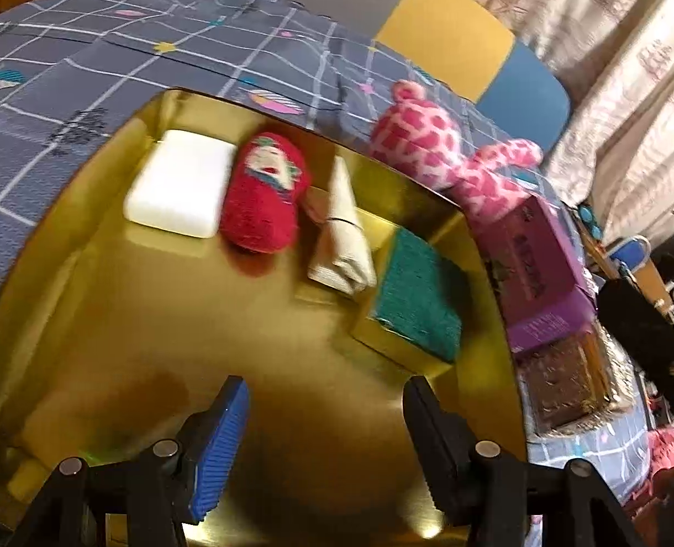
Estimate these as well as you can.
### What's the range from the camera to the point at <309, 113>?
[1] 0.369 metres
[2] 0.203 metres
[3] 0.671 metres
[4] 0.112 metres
1

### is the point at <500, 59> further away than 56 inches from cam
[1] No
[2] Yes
1

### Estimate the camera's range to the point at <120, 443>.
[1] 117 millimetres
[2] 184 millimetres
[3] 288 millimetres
1

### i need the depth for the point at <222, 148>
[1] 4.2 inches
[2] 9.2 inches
2

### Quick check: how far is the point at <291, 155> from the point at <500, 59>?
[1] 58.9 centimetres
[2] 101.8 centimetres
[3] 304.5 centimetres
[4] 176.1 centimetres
2

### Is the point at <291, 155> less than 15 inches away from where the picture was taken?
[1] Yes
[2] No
1

